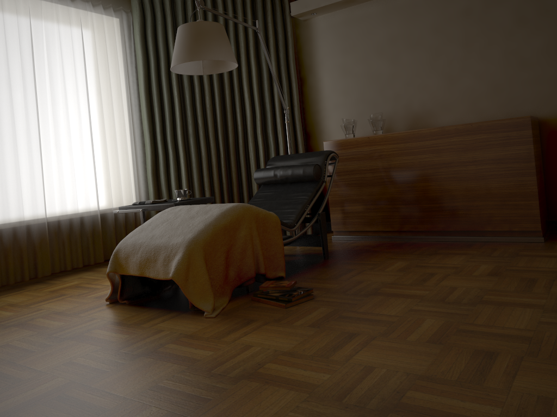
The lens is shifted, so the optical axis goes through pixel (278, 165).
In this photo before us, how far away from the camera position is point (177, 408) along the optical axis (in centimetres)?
146

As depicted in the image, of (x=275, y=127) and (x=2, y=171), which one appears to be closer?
(x=2, y=171)

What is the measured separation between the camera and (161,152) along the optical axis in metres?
4.47

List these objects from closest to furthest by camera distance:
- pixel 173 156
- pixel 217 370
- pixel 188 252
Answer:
1. pixel 217 370
2. pixel 188 252
3. pixel 173 156

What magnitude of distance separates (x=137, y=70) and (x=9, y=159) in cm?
148

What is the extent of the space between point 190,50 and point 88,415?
7.07 feet

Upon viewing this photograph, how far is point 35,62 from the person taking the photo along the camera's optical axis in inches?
148

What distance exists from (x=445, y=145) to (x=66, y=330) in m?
2.87

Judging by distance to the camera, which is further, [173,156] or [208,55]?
[173,156]

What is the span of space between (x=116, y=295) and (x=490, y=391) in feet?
7.05

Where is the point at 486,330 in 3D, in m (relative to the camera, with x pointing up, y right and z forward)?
(-0.64, 0.80, 1.84)

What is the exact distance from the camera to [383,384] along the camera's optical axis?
1487 mm

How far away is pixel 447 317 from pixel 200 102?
10.4 ft

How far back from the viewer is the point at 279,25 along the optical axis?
4.72 m

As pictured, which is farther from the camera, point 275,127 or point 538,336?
point 275,127

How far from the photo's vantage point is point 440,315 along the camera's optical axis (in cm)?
206

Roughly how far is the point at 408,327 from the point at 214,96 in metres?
3.18

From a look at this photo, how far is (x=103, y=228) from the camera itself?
13.6ft

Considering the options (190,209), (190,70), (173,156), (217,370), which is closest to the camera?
(217,370)

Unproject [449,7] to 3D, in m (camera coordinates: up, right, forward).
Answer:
(1.34, 1.45, 4.07)

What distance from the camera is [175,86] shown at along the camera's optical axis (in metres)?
4.49

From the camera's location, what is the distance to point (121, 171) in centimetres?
433

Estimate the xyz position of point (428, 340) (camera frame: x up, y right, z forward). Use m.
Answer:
(-0.66, 0.56, 1.80)
